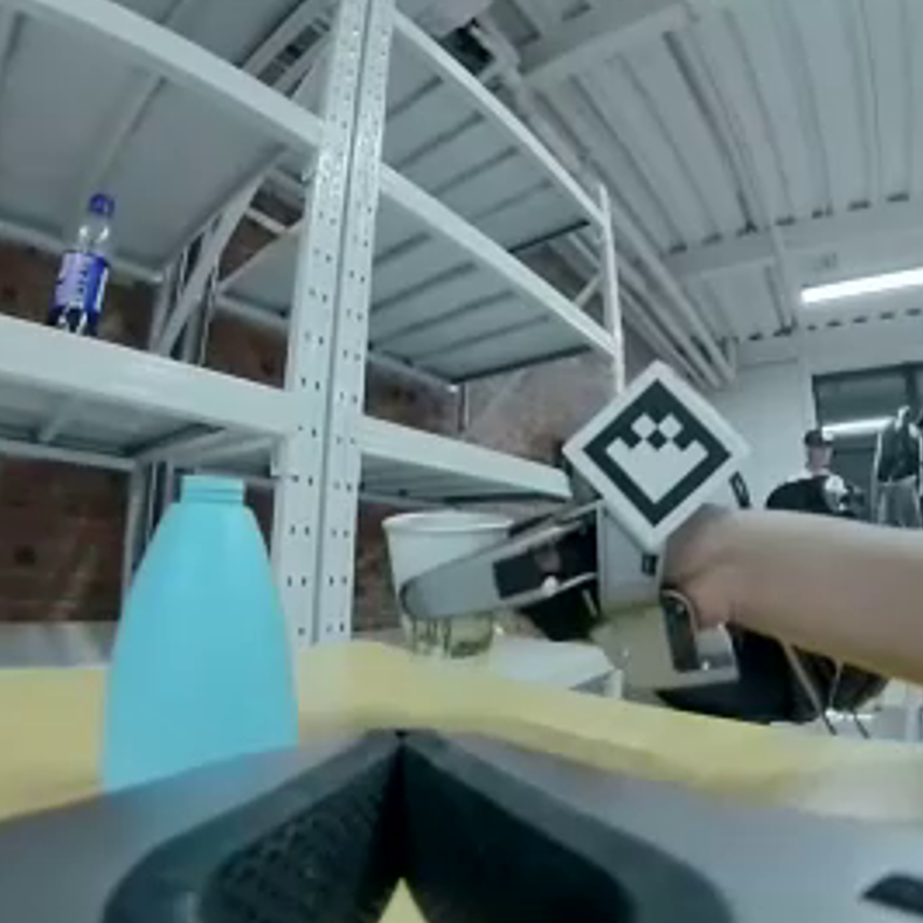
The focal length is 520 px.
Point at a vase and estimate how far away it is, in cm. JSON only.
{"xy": [196, 633], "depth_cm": 18.1}
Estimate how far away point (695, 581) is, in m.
0.250
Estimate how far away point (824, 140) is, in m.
2.002
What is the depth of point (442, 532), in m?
0.289
